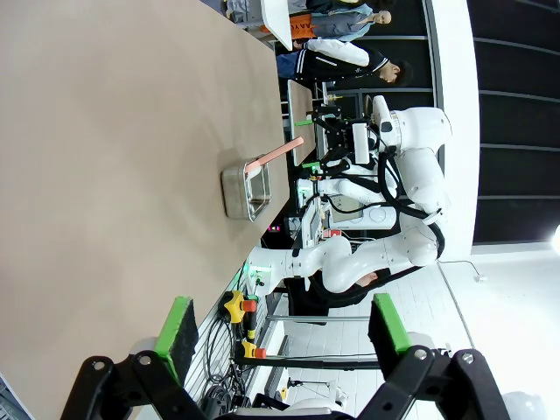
Prompt: How far off is the surface at [516, 18] from whoever took this picture?
Response: Depth: 2.86 m.

Prompt: how far away is the surface at [477, 225] from the camera in this shot
Response: Close to 4.00 m.

Prompt: Tell me the distance from the camera to the surface at [283, 388].
Response: Close to 1.47 m.

